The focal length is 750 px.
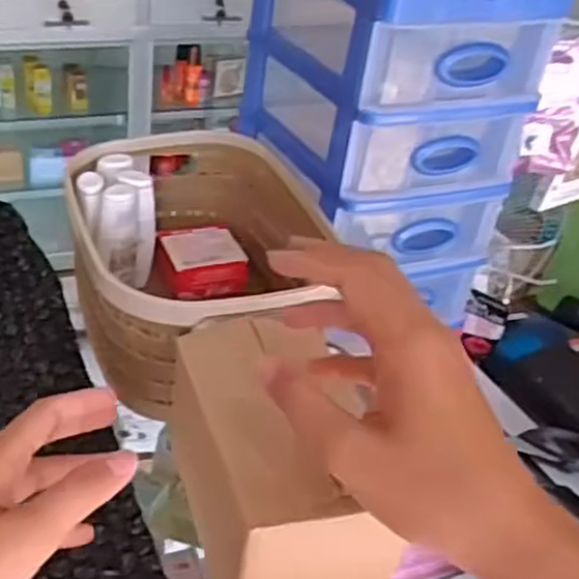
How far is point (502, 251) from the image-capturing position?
2.576 ft

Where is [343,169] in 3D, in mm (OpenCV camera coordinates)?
(30, -74, 480)

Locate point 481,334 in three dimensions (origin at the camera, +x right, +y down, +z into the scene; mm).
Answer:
(172, 43, 732)

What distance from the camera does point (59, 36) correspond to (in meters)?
1.62

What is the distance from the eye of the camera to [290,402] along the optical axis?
0.30m

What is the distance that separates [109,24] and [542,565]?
160.0 cm

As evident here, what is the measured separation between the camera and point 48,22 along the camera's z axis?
1590mm

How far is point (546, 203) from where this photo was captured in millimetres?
681

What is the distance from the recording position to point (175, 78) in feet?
6.08

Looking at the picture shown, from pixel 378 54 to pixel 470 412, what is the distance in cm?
24.2

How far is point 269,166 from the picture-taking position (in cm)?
55.4

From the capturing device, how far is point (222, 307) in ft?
1.34

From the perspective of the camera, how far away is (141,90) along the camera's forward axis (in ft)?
5.80

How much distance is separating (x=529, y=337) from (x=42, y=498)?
722mm

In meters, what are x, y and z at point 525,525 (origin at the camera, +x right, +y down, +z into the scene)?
(0.078, 0.081, 0.268)
